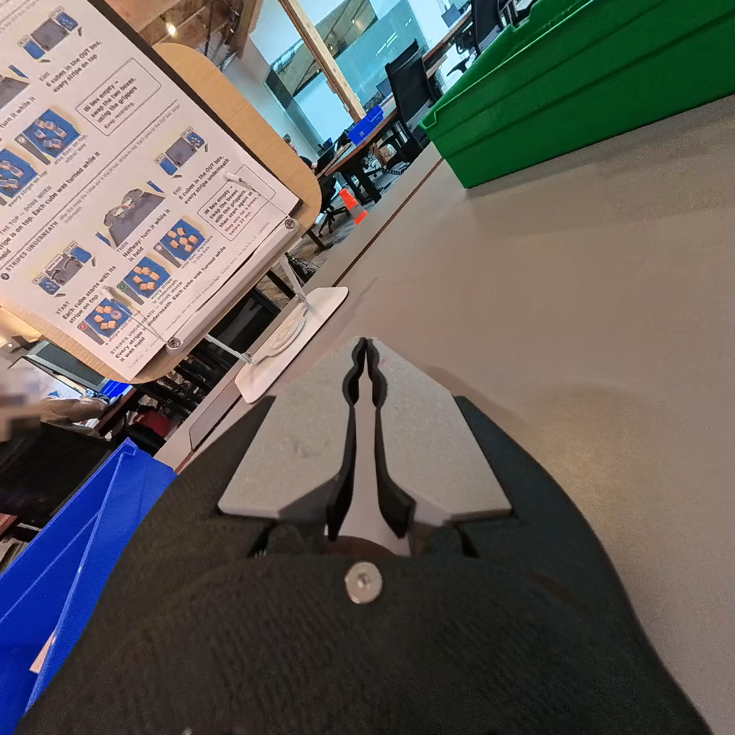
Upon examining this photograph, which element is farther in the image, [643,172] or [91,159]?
[91,159]

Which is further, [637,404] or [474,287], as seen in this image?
[474,287]

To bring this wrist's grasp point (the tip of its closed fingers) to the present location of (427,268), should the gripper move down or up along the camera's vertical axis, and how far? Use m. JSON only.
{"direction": "up", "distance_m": 0.099}

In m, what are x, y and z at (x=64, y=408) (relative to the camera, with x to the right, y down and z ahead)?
(-1.622, 0.221, 1.653)

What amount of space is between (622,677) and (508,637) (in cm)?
1.4

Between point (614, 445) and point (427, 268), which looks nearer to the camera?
point (614, 445)

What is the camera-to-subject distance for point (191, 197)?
0.35 m

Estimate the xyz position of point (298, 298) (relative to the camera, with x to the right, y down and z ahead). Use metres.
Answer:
(-0.120, -0.119, 0.536)

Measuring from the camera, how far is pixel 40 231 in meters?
0.31

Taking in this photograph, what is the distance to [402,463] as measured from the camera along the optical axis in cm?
7.5

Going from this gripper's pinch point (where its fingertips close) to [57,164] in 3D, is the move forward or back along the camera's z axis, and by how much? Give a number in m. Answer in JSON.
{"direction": "forward", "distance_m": 0.161}

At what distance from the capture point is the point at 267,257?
0.36 meters

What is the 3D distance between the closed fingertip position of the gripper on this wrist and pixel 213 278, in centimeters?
28.1

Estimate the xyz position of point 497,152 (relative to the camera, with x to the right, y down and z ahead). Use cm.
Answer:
(14.8, -24.6, 35.2)

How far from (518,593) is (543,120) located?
0.40 m

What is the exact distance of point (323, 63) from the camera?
4.87 meters

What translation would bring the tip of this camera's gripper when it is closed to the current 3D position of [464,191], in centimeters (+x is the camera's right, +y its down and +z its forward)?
(13.4, -22.7, 27.2)

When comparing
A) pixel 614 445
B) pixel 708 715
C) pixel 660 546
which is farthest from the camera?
pixel 614 445

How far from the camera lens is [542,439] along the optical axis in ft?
0.51

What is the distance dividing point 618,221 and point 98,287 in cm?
47.6

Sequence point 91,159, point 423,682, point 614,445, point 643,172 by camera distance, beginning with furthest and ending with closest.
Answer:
1. point 91,159
2. point 643,172
3. point 614,445
4. point 423,682

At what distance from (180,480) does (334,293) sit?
1.468ft

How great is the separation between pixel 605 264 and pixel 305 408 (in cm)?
21.6

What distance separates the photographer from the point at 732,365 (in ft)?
0.41

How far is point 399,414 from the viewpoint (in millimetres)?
89

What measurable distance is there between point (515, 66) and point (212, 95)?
0.32 m

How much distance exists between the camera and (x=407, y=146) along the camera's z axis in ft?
8.77
